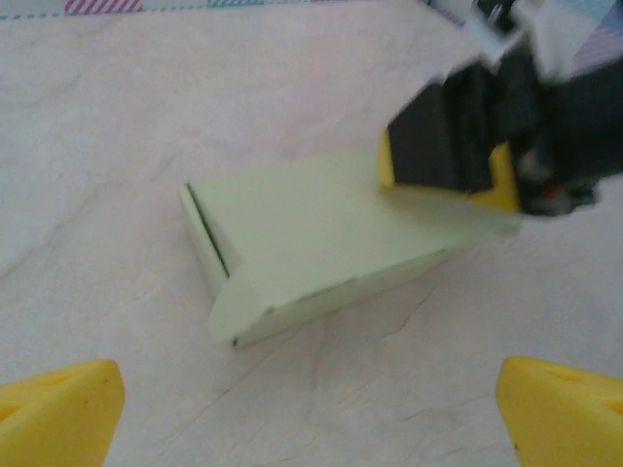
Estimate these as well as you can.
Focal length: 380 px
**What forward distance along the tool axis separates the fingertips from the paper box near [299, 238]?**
115 millimetres in the pointing direction.

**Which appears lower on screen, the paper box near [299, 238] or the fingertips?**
The fingertips are lower in the image.

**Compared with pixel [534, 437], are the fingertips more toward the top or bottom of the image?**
The fingertips are nearer the top of the image than pixel [534, 437].

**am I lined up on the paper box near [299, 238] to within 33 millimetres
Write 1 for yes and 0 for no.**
1

